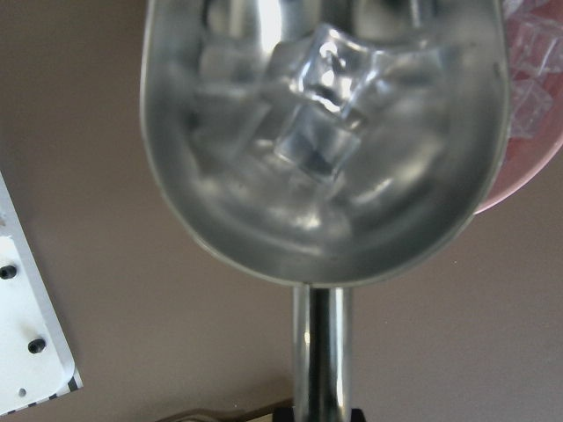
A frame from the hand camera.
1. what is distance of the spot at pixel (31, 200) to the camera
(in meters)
0.318
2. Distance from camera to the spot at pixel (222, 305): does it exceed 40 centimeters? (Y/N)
N
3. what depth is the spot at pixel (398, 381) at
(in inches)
11.7
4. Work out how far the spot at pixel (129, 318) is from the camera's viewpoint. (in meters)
0.314
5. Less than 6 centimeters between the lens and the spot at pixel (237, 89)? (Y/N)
N
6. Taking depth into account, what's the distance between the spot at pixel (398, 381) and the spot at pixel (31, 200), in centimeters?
31.1
